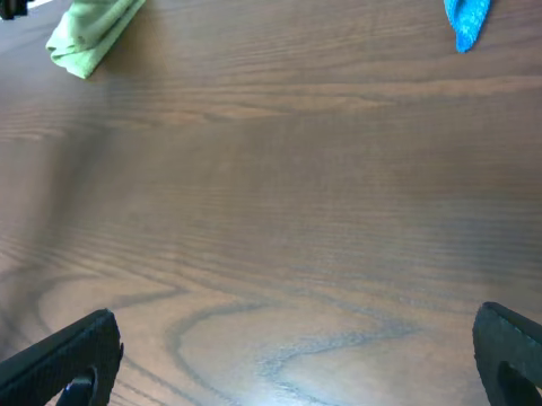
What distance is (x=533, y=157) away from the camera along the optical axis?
240 millimetres

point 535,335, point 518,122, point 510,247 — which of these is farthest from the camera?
point 518,122

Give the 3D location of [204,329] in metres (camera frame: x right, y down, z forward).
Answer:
(-0.054, 0.104, 0.303)

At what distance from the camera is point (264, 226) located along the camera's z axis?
31.6cm

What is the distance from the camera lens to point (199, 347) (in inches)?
11.75

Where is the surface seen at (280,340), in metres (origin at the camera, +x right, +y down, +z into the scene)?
(0.007, 0.102, 0.271)

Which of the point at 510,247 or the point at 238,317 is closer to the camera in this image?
the point at 510,247

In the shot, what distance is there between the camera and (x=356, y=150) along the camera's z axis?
0.305 metres

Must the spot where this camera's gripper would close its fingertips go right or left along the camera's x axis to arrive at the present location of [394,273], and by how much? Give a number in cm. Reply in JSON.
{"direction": "right", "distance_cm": 8.2}

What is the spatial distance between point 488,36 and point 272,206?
22.8cm

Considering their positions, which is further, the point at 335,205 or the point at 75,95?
the point at 75,95

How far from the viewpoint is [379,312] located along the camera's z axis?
0.247 m

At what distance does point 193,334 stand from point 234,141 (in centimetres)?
18.5

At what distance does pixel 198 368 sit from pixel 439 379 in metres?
0.178

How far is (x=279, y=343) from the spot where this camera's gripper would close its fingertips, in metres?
0.189

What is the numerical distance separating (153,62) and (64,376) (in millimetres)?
493

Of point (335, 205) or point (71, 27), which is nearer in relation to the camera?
point (335, 205)

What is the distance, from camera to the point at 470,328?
22.0cm

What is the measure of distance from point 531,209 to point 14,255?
0.544m

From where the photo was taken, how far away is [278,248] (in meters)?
0.302

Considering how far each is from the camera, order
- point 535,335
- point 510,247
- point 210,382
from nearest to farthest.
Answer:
point 535,335, point 510,247, point 210,382

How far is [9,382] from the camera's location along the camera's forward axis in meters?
0.063

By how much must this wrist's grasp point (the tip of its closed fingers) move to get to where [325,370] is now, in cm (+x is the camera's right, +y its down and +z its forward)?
(3.3, 8.0, 15.4)

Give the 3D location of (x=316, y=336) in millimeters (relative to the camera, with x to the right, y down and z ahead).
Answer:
(33, 95, 260)

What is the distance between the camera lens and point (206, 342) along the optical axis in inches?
11.74

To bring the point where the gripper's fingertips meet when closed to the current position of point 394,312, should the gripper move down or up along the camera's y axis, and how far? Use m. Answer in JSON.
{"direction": "down", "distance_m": 0.040}

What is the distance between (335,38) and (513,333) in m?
0.349
